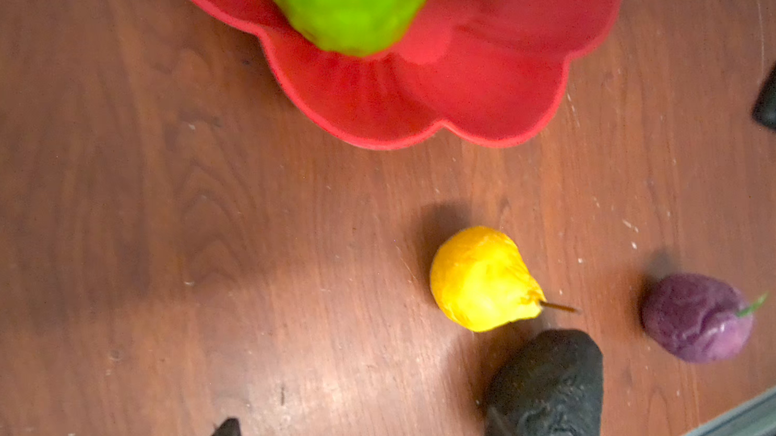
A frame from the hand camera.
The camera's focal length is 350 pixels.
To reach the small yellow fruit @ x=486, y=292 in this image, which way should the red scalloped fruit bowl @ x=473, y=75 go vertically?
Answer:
down
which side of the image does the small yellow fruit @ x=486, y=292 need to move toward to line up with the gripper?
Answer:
left
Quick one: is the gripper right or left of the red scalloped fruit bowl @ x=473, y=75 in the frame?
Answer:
left
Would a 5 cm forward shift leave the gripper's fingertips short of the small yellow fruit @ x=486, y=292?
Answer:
yes
